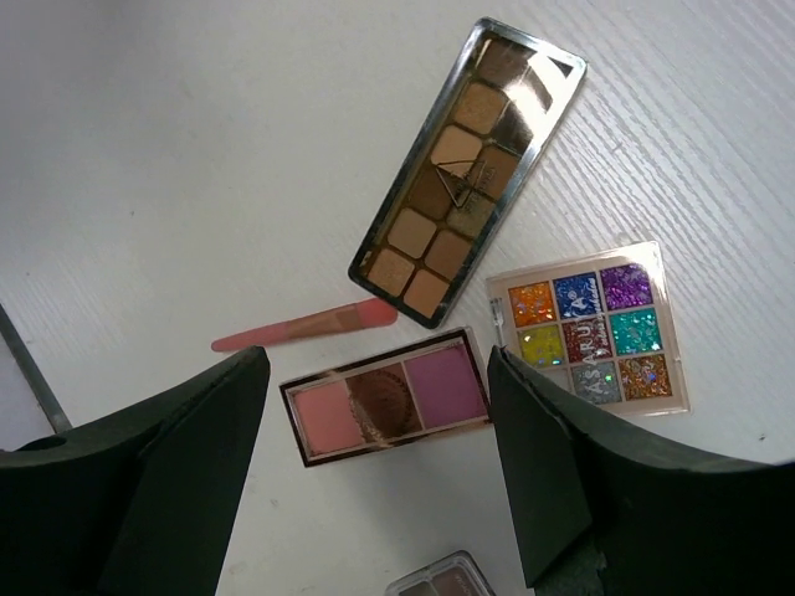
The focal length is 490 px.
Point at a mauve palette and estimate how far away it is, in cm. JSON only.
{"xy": [401, 396], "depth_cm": 23.5}
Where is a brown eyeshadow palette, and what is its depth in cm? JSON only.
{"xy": [512, 83], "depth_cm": 20.8}
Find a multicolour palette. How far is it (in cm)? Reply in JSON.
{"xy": [589, 319], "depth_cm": 20.4}
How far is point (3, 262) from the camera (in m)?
0.332
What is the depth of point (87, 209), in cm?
30.2
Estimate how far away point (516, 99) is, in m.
0.208
